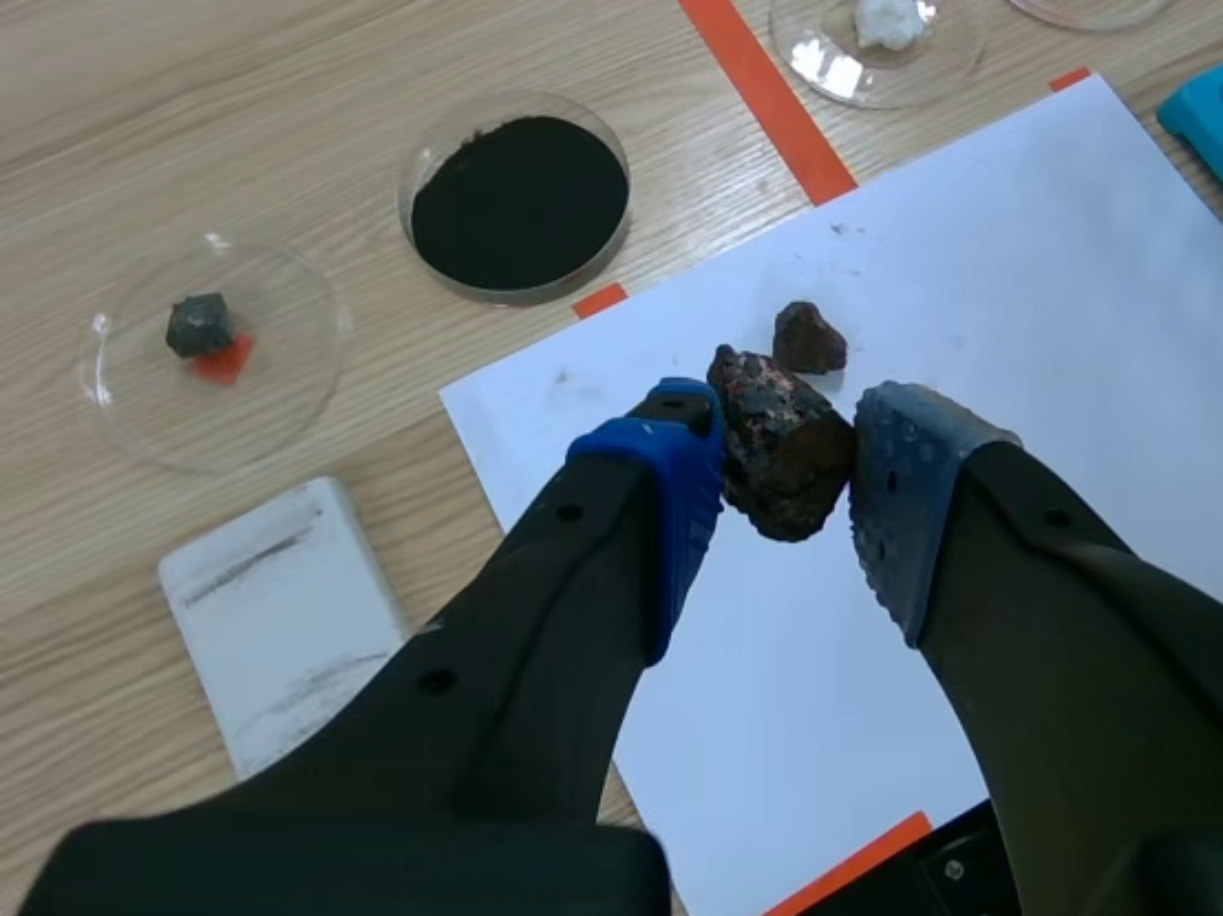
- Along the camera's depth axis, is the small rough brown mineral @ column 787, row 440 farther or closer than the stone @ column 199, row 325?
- closer
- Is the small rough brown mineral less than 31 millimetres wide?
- yes
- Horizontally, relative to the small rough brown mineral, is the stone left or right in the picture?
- left
